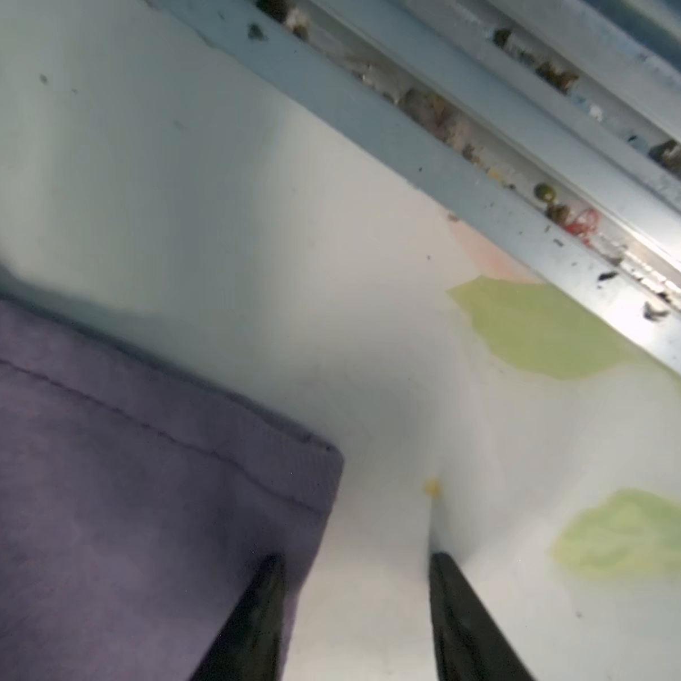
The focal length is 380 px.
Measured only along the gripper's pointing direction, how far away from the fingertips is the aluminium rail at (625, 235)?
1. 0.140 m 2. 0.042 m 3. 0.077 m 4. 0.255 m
2

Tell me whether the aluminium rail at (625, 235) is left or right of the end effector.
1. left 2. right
2

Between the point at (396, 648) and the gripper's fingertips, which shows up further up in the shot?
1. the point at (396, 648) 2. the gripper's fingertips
2

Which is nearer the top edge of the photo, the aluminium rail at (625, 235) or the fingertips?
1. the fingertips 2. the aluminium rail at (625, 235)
2

